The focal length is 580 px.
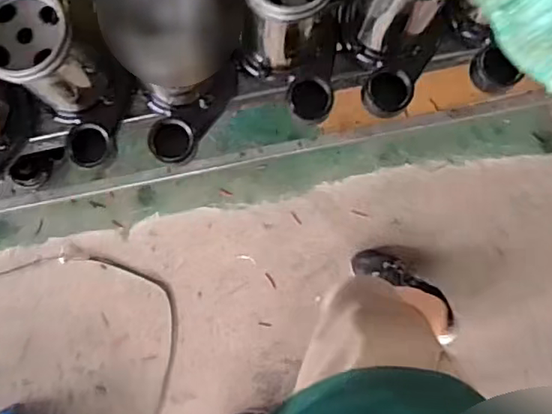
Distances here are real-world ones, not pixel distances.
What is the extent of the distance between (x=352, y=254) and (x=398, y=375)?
890 mm

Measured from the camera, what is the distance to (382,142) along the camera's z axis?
4.852 feet

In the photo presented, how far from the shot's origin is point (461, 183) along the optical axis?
148.0 cm

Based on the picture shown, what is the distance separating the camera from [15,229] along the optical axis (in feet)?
4.684

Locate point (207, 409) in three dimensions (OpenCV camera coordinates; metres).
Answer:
(-0.171, 0.486, 1.403)

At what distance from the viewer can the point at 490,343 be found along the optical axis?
1454 mm

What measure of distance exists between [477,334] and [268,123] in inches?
28.61

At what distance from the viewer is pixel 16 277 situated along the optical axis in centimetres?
144.2

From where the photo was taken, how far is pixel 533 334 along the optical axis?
1.480 metres

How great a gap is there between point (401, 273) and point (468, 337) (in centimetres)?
23.9

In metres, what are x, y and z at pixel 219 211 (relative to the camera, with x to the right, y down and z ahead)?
(-0.148, 0.011, 1.463)

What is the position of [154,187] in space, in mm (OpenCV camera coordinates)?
(-318, -51, 1481)

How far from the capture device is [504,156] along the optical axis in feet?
5.016

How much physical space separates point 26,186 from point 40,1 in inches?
39.15

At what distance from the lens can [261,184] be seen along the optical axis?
147.5cm

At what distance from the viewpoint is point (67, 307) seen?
4.706ft

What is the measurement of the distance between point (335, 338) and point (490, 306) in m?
0.836
